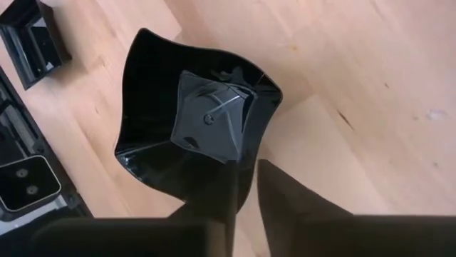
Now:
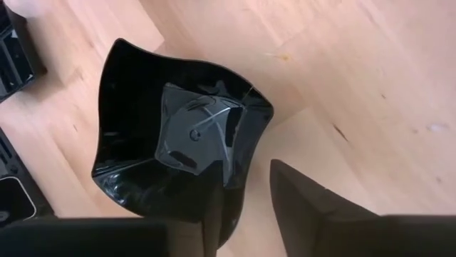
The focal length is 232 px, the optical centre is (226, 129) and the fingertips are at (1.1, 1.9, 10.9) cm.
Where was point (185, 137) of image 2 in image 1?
[199, 121]
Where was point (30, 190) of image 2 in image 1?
[56, 168]
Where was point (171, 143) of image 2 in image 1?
[185, 126]
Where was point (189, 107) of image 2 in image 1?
[199, 92]
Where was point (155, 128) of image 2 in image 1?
[172, 112]
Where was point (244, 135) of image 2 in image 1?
[254, 120]
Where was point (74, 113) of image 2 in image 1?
[97, 98]
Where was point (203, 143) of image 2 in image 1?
[216, 127]
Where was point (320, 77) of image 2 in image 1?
[328, 66]
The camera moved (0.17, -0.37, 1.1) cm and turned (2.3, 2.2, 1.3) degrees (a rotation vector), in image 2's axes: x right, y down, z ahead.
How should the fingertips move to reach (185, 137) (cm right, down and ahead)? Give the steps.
In image 1: (199, 121)
Lens distortion: small
Without the rotation = (199, 121) rotated by (-2.3, -2.2, -1.3) degrees = (190, 131)
Shift in y = 131 - 137 = -6 px, too small to triangulate
Depth by eye ≈ 13.4 cm
Right of the camera = (x - centre x) * depth / focal length = (185 - 226) * 13.4 / 232 = -2.4 cm
Down from the camera = (y - centre y) * depth / focal length = (137 - 129) * 13.4 / 232 = 0.5 cm
From the fingertips = (right, down, depth) - fingertips = (-2.4, 0.5, 13.4) - (1.1, 1.9, 10.9) = (-3.5, -1.4, 2.5) cm
If I closed now, would that point be between the fingertips? no
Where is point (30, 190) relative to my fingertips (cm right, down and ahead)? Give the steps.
In image 1: (56, 168)
Lens distortion: small
Without the rotation = (56, 168) rotated by (-2.3, -2.2, -1.3) degrees = (42, 183)
Shift in x = 42 - 30 = 12 px
Pixels from centre = 42 - 226 = -184 px
Depth = (focal length * move right - pixels from centre * move ahead) / shift = (232 * 0.17 - (-184) * 1.1) / 12 = (39.44 - (-202.4)) / 12 = 241.84 / 12 = 20.2 cm
Right of the camera ≈ -17.3 cm
Down from the camera ≈ 5.3 cm
From the fingertips = (right, down, depth) - fingertips = (-17.3, 5.3, 20.2) - (1.1, 1.9, 10.9) = (-18.4, 3.4, 9.3) cm
If I closed now, would that point be between the fingertips? no
